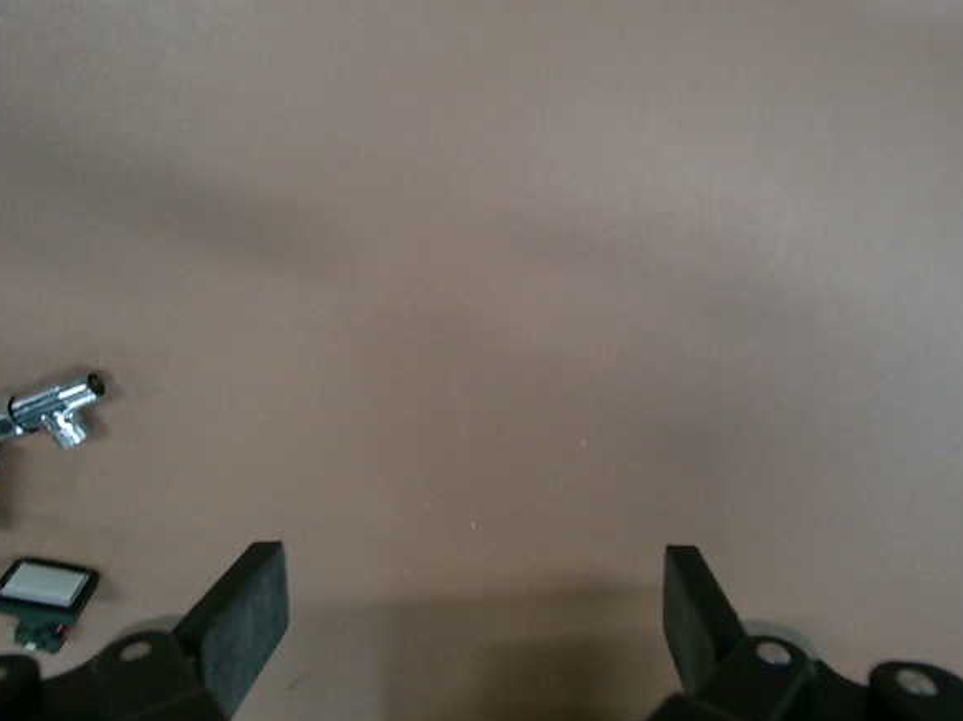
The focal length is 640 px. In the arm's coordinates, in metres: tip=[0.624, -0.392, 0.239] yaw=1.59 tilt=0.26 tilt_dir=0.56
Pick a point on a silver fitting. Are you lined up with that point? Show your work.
Silver fitting: at (52, 409)
Going straight down, the gripper lands at: (442, 319)
Error right in the picture ~ -0.226 m
Error up in the picture ~ -0.035 m
Picture right, in the arm's axes = (cos(yaw), sin(yaw)) = (cos(1.59), sin(1.59)) = (-0.019, 1.000)
Picture up, in the arm's axes = (-sin(yaw), cos(yaw)) = (-1.000, -0.019)
Move = error right * picture right + error up * picture up = -0.226 * (-0.019, 1.000) + (-0.035) * (-1.000, -0.019) = (0.039, -0.225) m
Target = tip + move = (0.624, -0.392) + (0.039, -0.225) = (0.663, -0.617) m
Distance to move = sqrt(0.039**2 + (-0.225)**2) = 0.228 m
Lined up (within 0.02 m)? 0.228 >= 0.02, so no
